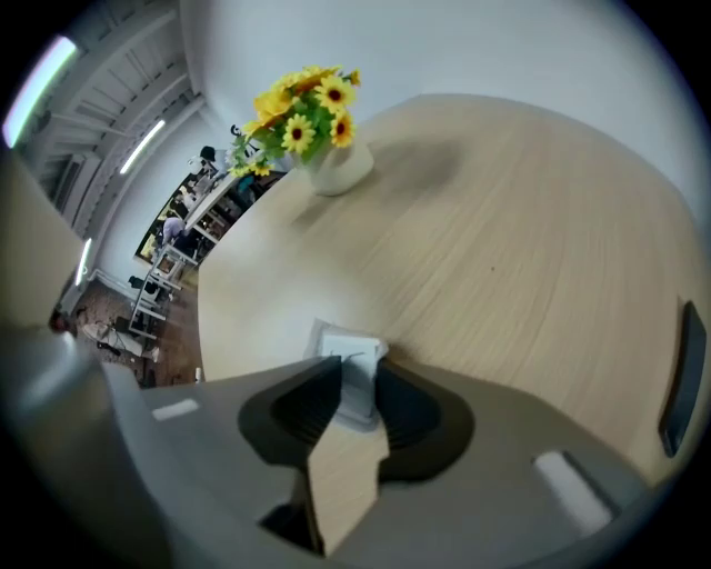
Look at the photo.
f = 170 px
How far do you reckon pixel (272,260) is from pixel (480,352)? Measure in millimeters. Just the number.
242
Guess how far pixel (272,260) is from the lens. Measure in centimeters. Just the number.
21
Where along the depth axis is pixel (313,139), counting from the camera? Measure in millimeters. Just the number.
139
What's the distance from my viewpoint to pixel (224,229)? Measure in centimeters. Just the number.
284
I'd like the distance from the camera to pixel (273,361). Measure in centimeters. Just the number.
14
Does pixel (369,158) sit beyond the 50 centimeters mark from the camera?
No.
